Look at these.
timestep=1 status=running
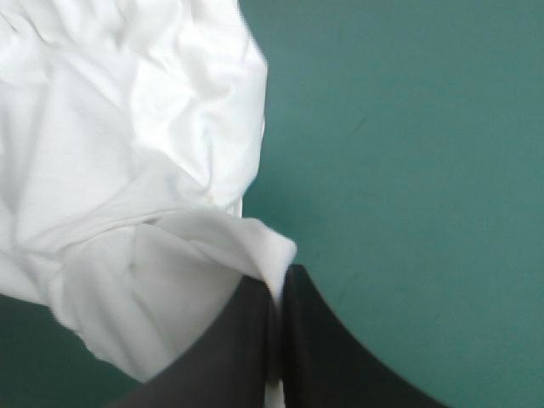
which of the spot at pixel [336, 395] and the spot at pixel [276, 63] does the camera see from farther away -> the spot at pixel [276, 63]
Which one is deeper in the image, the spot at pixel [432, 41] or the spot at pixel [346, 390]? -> the spot at pixel [432, 41]
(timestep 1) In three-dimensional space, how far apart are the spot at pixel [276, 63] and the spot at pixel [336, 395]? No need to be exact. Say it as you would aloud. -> two hundred forty millimetres
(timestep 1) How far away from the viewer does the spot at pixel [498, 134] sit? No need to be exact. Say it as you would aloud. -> two hundred ninety-one millimetres
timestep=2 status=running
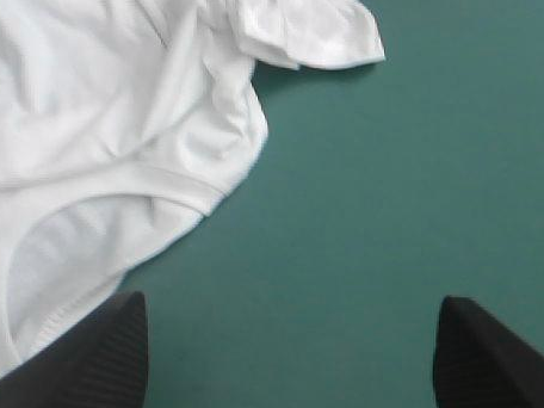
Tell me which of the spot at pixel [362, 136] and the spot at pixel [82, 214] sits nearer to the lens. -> the spot at pixel [82, 214]
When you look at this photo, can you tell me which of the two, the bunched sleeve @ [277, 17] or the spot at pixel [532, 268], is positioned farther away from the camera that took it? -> the spot at pixel [532, 268]
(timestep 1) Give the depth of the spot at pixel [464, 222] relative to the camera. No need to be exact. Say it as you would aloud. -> two hundred ninety-five millimetres
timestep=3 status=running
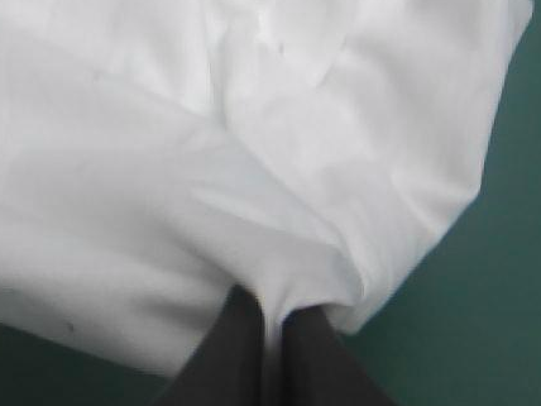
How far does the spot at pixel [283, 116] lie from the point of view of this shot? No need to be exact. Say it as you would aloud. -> two hundred thirty-two millimetres
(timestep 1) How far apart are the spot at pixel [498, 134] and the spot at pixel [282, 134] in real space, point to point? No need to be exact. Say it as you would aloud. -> one hundred forty-nine millimetres
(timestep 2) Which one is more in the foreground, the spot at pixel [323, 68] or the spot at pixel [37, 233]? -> the spot at pixel [37, 233]
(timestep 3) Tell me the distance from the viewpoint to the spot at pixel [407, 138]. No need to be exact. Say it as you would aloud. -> two hundred thirty-eight millimetres
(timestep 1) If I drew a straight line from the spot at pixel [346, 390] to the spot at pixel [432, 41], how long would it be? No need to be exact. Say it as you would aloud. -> two hundred sixty-eight millimetres
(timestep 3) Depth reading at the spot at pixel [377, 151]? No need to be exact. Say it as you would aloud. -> two hundred thirty-seven millimetres
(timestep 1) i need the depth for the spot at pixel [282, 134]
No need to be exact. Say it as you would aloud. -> two hundred eighty-one millimetres
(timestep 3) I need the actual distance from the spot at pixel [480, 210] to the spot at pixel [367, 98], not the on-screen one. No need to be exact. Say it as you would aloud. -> sixty-two millimetres
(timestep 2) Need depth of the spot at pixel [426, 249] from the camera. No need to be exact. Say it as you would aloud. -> four hundred forty-six millimetres
